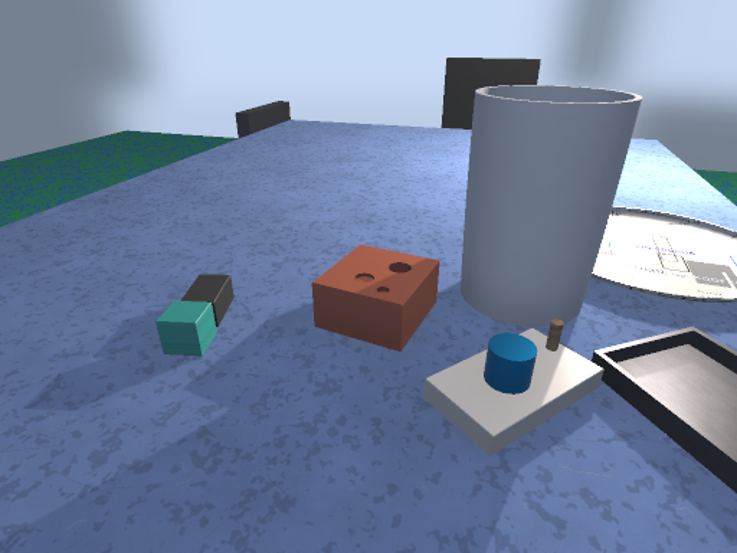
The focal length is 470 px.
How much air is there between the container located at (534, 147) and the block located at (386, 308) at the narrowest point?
1.0 inches

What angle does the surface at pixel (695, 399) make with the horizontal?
0 deg

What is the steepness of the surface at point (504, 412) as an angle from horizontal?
0 deg

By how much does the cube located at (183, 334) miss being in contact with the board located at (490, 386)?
6.8 inches

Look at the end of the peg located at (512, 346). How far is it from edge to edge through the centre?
1.2 inches

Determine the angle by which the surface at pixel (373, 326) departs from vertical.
0 deg

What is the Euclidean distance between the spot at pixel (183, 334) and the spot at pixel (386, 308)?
6.1 inches

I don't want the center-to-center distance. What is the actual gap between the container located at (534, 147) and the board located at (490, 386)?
1.0 inches

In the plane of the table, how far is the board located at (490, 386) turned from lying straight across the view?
34 deg

